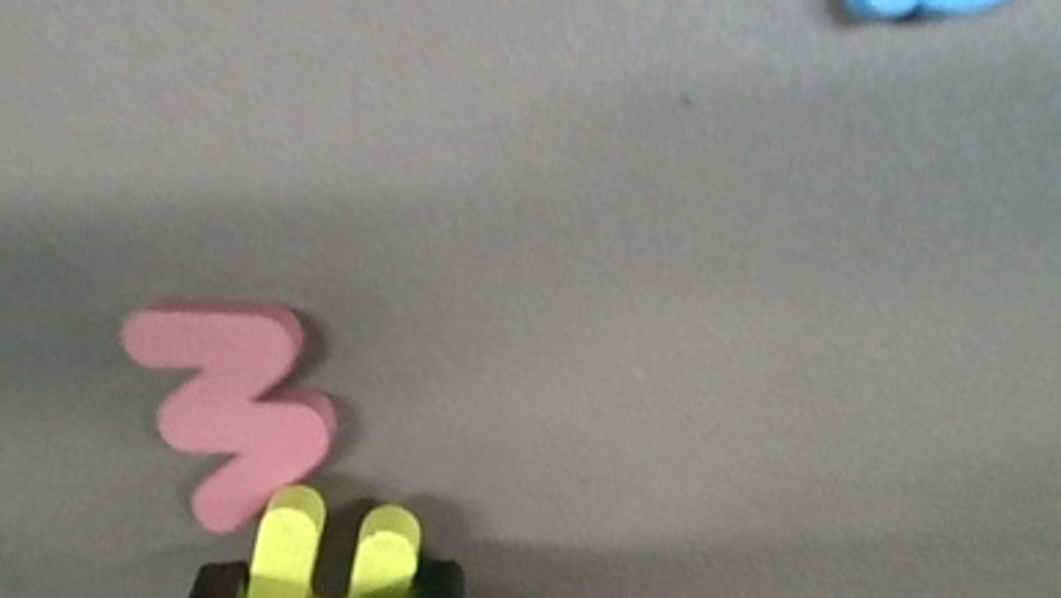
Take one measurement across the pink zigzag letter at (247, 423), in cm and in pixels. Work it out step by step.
True size: about 3.0 cm
Edge pixels: (199, 306), (276, 491)
Apparent size = sqrt((276 - 199)^2 + (491 - 306)^2) = 200 px
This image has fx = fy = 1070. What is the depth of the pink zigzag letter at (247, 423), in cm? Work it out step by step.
Distance from the camera = focal length * true size / apparent size = 1070 * 3.0 / 200 = 16.1 cm
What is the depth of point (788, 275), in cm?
15.1
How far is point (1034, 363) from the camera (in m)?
0.149
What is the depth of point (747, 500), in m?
0.158
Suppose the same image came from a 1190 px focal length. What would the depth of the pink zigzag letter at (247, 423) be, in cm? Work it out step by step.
Distance from the camera = focal length * true size / apparent size = 1190 * 3.0 / 200 = 17.9 cm
